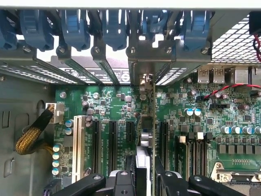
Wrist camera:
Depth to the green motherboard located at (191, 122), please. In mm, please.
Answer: ~199 millimetres
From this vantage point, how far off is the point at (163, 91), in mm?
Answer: ~201 millimetres
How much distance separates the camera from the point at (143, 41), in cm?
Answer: ~9.2 centimetres
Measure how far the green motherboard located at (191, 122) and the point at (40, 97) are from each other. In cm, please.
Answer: ~18.4 centimetres
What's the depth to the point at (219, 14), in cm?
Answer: ~7.9 centimetres
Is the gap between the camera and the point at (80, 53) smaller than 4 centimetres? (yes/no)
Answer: No
